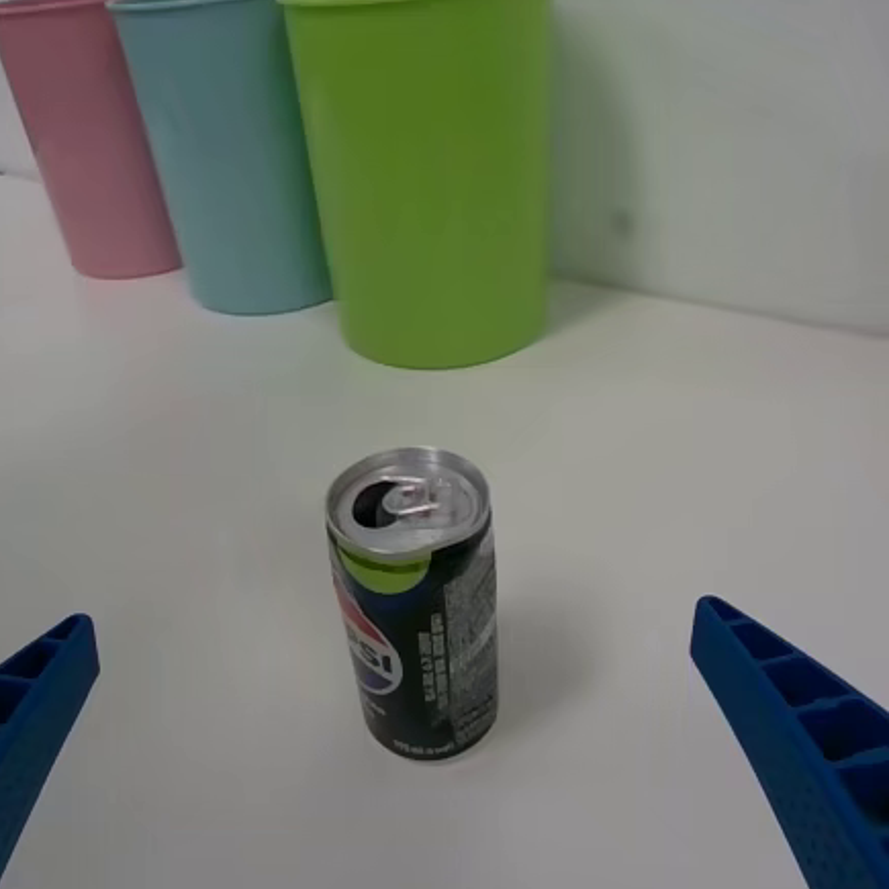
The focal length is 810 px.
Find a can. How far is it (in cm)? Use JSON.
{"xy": [417, 599], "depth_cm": 24.1}
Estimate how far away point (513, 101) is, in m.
0.45
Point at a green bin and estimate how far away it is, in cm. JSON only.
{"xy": [430, 164], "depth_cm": 45.4}
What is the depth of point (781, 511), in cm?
37.7
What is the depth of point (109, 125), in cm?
63.2
